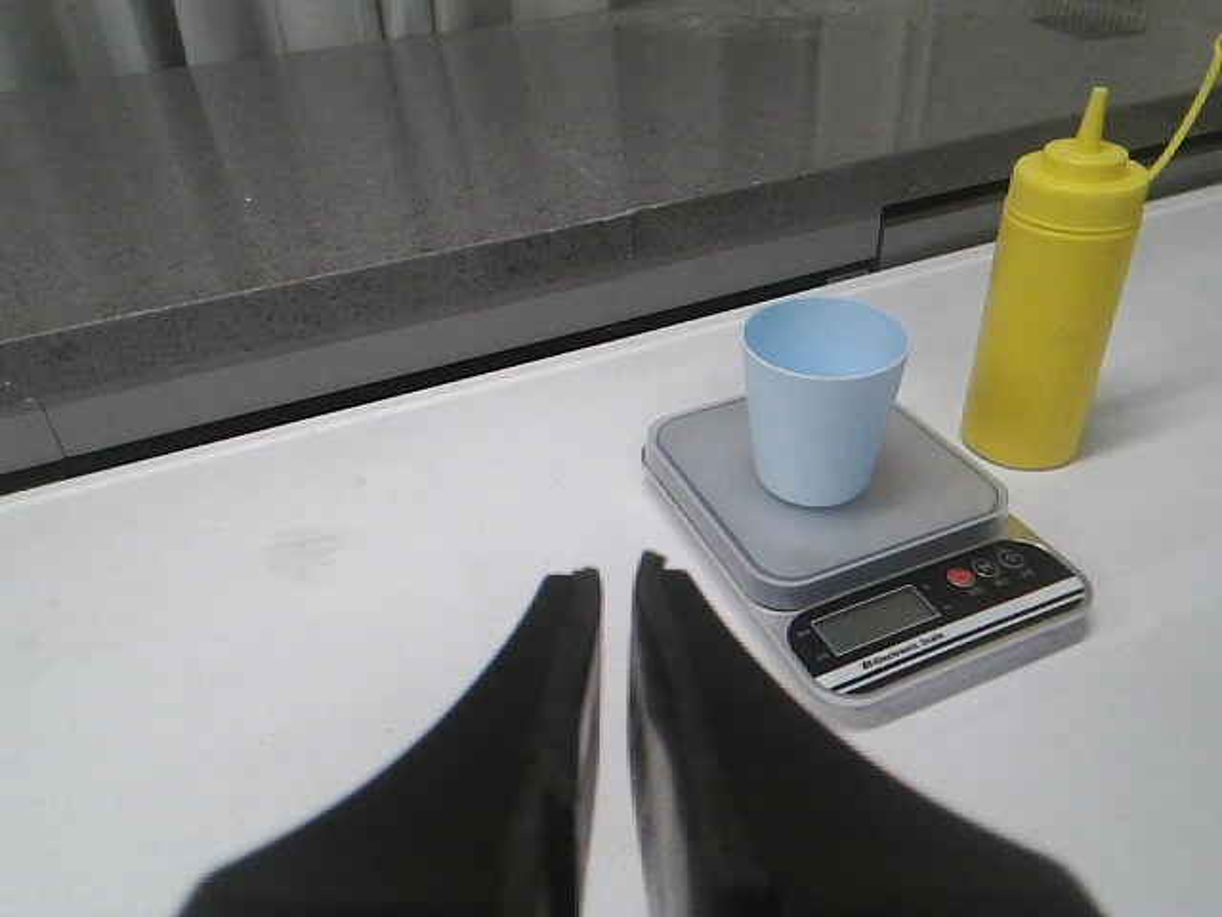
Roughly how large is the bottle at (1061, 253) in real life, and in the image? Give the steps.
Real size ≈ 20.0 cm
Edges: (1006, 465), (1105, 90)
Size in the image = √((1105 - 1006)² + (465 - 90)²) = 388 px
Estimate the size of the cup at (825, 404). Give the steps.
Real size ≈ 10.0 cm
Edges: (825, 297), (825, 505)
Size in the image = 505 - 297 = 208 px
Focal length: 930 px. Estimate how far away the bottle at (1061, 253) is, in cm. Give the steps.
Distance = focal length · real size / size in the image = 930 · 20.0 / 388 = 47.9 cm
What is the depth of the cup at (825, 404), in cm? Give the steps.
Distance = focal length · real size / size in the image = 930 · 10.0 / 208 = 44.7 cm
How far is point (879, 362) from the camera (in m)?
0.440
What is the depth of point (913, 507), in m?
0.454
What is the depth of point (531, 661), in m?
0.093
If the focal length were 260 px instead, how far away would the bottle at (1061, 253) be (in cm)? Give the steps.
Distance = focal length · real size / size in the image = 260 · 20.0 / 388 = 13.4 cm
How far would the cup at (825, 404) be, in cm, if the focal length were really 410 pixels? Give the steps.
Distance = focal length · real size / size in the image = 410 · 10.0 / 208 = 19.7 cm
